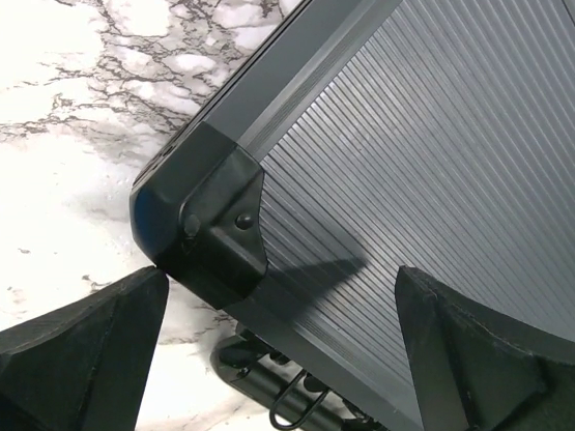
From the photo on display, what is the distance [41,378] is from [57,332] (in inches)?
0.43

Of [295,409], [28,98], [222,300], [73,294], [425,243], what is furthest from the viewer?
[295,409]

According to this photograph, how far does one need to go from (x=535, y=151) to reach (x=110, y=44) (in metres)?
0.21

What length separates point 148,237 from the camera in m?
0.13

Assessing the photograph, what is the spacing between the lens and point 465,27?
0.14m

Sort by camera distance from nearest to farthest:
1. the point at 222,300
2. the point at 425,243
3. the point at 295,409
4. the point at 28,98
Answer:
the point at 222,300 → the point at 425,243 → the point at 28,98 → the point at 295,409

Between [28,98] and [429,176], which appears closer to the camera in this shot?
[429,176]

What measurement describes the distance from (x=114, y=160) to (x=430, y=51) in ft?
0.55

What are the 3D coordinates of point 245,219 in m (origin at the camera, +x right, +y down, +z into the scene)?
(-0.013, 0.001, 0.124)

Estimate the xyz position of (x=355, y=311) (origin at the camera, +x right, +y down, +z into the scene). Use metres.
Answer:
(0.026, 0.036, 0.152)

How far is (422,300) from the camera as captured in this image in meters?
0.12

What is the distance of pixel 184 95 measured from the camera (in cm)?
22.6

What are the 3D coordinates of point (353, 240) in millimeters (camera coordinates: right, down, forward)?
(23, 9, 142)

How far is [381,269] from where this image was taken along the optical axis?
0.15 meters

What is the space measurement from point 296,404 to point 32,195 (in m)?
0.20

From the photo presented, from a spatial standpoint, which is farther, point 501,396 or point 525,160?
point 525,160

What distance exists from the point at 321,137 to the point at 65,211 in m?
0.16

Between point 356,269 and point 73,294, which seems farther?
point 73,294

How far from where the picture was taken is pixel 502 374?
2.78 inches

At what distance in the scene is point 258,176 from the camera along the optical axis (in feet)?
0.40

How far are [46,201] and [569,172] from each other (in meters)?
0.26

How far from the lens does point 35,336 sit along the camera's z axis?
83mm

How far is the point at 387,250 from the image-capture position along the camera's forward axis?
0.15m
